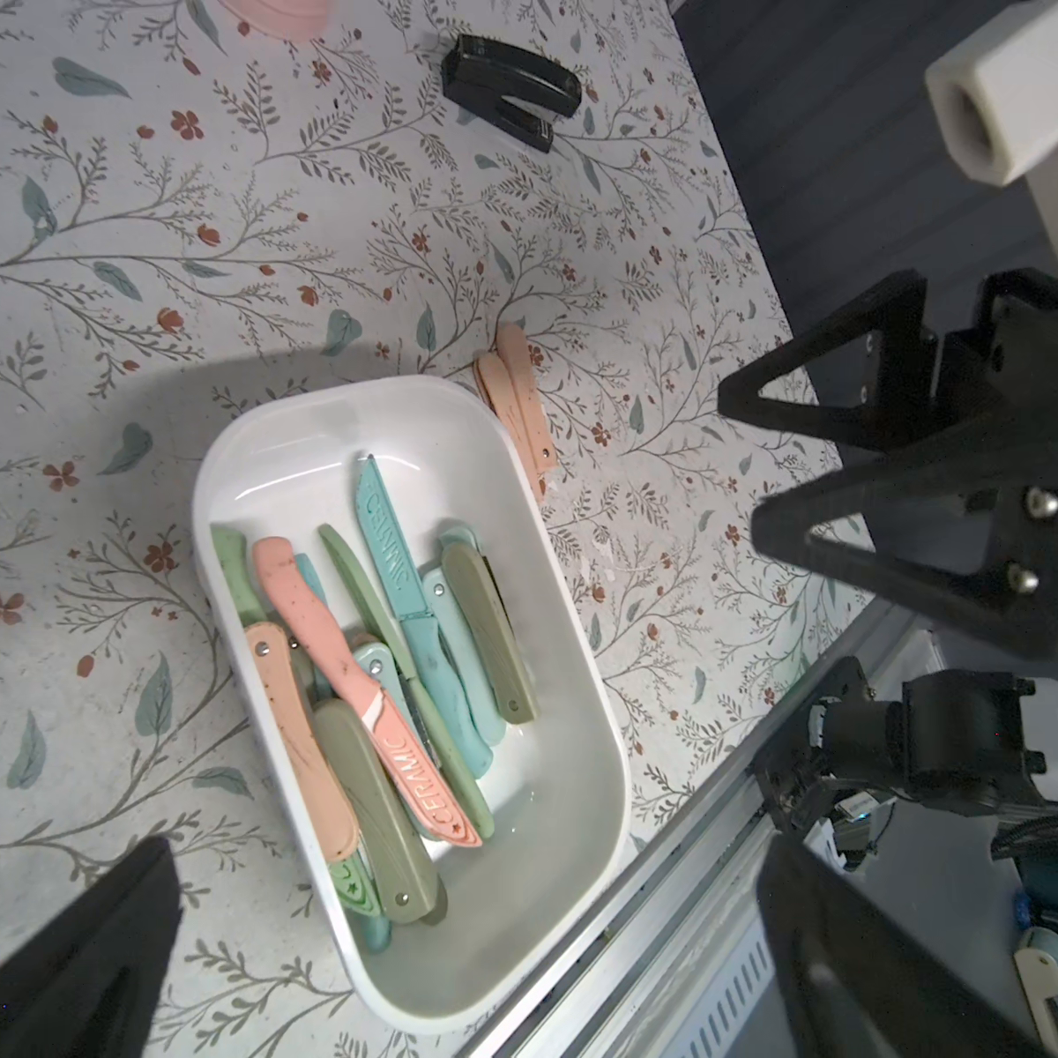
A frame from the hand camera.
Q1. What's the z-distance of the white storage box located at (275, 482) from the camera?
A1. 297 millimeters

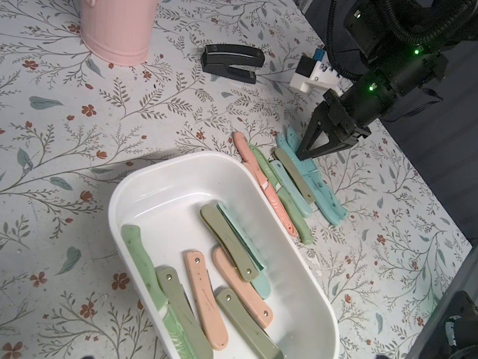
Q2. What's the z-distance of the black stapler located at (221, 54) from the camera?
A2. 451 millimeters

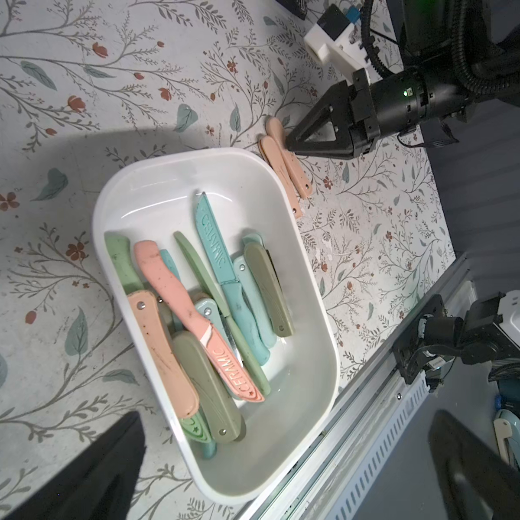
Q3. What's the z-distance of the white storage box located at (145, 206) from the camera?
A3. 252 millimeters

